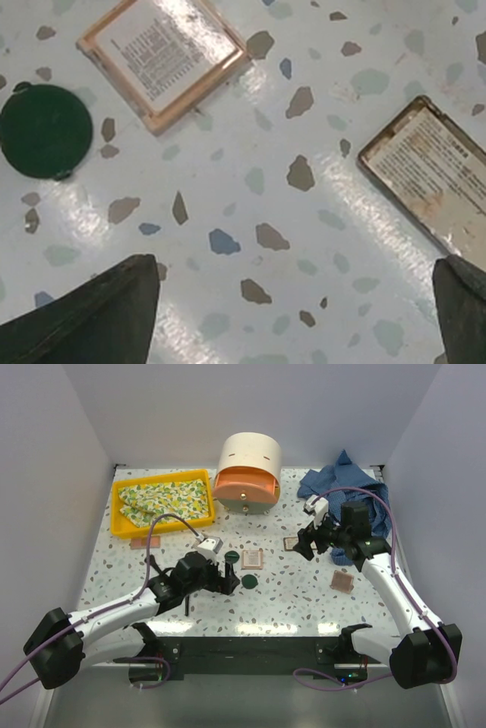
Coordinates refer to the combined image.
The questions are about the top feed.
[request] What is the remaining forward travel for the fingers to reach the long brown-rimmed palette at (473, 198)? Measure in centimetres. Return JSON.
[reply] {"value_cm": 11.6}
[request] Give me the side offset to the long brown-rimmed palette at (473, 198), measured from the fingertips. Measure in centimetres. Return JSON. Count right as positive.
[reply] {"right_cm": 9.3}
